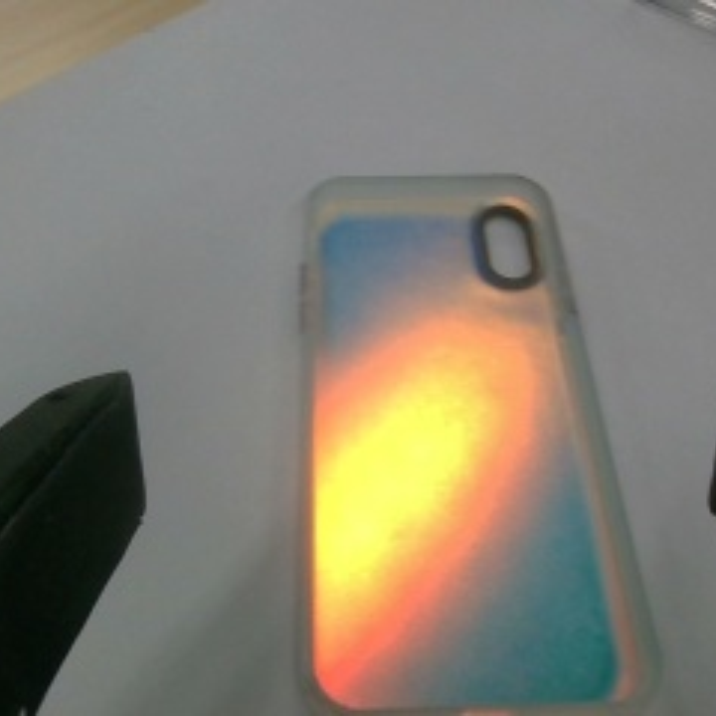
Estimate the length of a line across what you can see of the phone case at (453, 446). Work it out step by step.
Actual size: about 7.5 cm
Edges: (308, 446), (604, 446)
Size in pixels = 604 - 308 = 296 px
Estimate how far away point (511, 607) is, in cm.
14.4
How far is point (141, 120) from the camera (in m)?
0.223
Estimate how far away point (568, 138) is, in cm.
22.7
